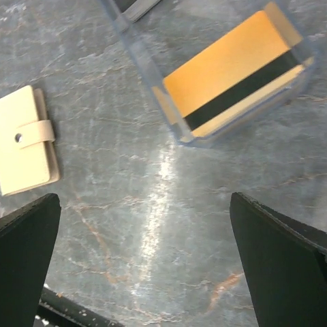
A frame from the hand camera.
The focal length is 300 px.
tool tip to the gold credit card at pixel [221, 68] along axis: 108 mm.
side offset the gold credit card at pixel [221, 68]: 55 mm to the right.
